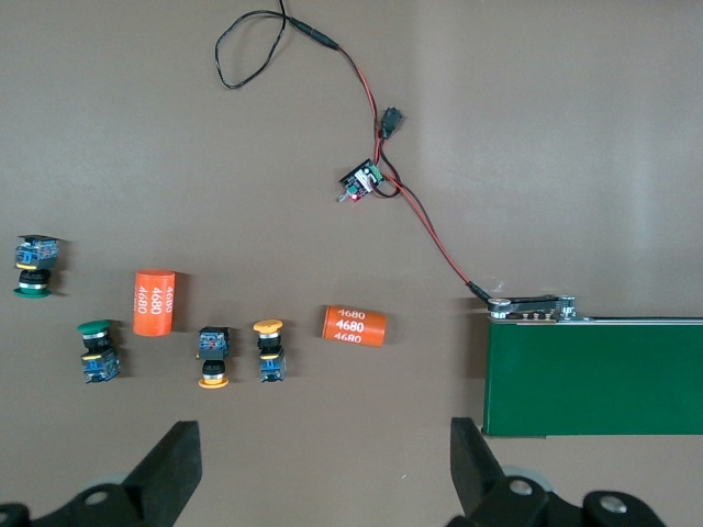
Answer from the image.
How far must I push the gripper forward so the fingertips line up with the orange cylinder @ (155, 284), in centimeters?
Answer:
The orange cylinder @ (155, 284) is 37.7 cm ahead.
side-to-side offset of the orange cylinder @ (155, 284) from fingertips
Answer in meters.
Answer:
Something like 0.244 m to the left.
